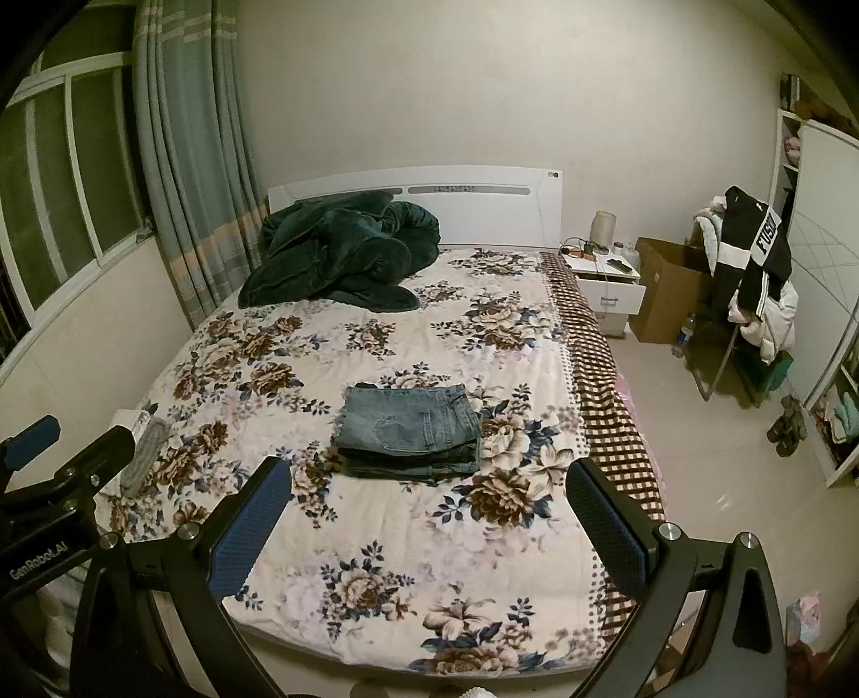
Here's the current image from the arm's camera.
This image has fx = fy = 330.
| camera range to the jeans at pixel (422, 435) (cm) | 71.7 |
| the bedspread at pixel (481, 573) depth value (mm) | 580 |
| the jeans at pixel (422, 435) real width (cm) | 30.6 |
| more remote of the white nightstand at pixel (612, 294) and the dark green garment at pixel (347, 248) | white nightstand |
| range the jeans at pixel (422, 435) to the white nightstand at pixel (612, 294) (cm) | 147.0 |
